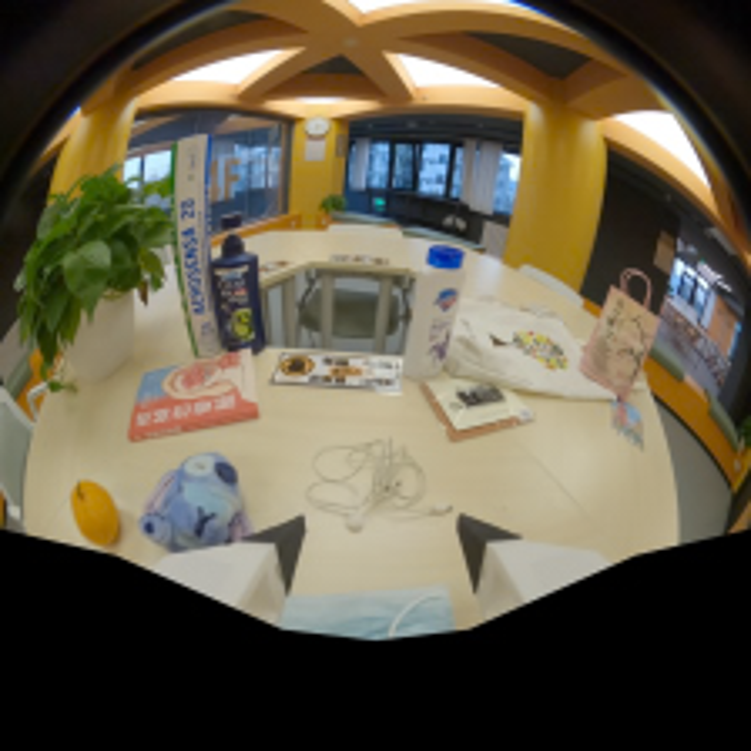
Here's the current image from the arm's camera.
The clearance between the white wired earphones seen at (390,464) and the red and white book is 9.3 centimeters.
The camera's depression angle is 37 deg.
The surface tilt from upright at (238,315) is 2 deg.
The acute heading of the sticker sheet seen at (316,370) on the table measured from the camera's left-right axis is 4 deg.
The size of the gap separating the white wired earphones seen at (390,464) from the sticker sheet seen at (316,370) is 10.5 centimeters.
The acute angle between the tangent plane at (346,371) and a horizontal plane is 0 deg.
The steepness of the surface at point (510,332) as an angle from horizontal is 2 deg.
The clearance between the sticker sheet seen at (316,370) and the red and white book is 3.2 centimeters.
